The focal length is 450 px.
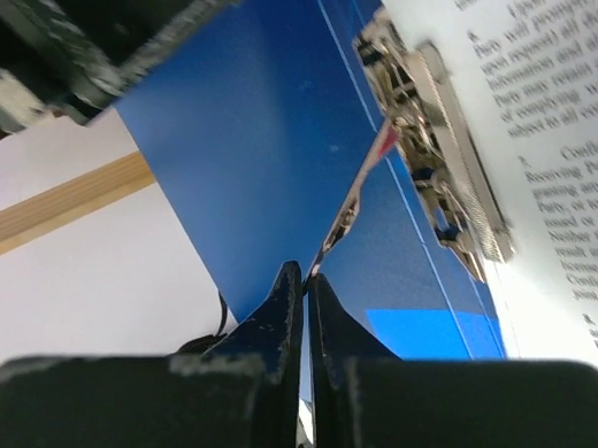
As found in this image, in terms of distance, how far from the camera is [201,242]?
14.59 inches

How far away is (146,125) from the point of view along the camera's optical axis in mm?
348

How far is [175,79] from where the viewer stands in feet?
0.94

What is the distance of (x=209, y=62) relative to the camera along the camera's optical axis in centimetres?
25.1

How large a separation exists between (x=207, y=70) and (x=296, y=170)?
0.08 metres

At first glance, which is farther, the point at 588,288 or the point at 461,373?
the point at 588,288

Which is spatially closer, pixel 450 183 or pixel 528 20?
pixel 528 20

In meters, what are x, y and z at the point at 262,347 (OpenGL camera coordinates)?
(-0.007, -0.022, -0.082)

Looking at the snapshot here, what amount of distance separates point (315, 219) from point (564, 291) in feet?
0.45

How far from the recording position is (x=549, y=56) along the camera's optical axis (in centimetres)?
9.4

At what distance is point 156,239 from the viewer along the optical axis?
0.69m

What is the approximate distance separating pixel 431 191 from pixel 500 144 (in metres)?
0.04

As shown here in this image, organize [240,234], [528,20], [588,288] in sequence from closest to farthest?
[528,20], [588,288], [240,234]

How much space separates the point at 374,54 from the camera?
0.14 metres

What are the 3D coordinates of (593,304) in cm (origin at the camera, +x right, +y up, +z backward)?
(7.8, -2.1, -11.6)

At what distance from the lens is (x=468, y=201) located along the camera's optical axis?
13.7 centimetres

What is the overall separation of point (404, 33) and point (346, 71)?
0.05m
